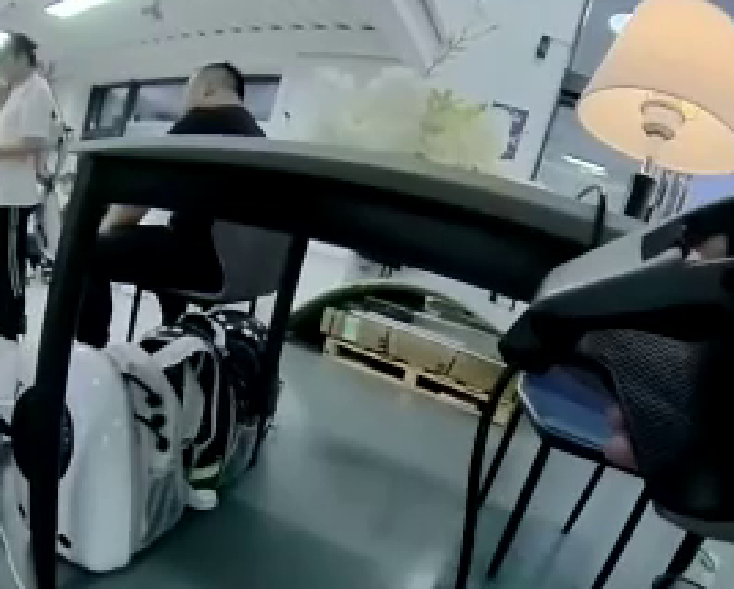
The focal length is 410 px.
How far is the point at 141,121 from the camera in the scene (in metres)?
5.175

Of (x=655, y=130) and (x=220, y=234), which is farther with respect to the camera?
(x=220, y=234)

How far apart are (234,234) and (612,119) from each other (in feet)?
3.587

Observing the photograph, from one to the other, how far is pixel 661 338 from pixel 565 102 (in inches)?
159.52

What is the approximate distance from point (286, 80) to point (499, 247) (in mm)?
4450

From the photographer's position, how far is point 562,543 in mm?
1058

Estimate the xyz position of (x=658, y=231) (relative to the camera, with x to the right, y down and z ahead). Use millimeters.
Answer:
(103, -29, 136)

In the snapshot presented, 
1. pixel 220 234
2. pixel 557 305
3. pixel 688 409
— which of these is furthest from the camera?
pixel 220 234

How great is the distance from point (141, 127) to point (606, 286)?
619.7 cm

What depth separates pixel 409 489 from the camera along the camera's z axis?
120.9 cm

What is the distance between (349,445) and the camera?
1419 millimetres

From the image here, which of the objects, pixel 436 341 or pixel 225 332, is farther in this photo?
pixel 436 341

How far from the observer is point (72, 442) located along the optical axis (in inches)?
23.75

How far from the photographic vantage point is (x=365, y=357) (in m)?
2.460

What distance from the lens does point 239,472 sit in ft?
3.362

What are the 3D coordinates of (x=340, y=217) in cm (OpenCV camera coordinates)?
(-2.1, -6.2, 34.9)

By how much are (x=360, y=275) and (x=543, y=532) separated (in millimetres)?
2505

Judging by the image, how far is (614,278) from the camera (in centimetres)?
14.1

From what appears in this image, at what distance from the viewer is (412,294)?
2.459m

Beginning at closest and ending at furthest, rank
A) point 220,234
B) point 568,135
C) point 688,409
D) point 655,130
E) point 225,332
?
1. point 688,409
2. point 655,130
3. point 225,332
4. point 220,234
5. point 568,135

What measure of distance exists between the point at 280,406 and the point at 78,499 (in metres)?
1.035

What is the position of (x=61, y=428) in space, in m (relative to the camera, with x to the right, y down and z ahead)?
(-0.441, 0.159, 0.510)

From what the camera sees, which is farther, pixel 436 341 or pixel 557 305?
pixel 436 341
